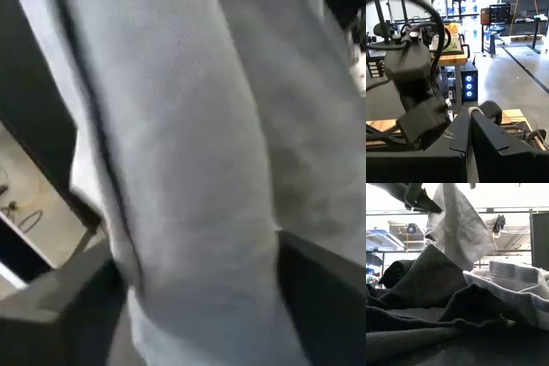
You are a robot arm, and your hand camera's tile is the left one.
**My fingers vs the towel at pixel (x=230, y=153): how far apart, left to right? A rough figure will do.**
Right 4 millimeters

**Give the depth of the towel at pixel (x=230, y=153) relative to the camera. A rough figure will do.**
79 millimeters

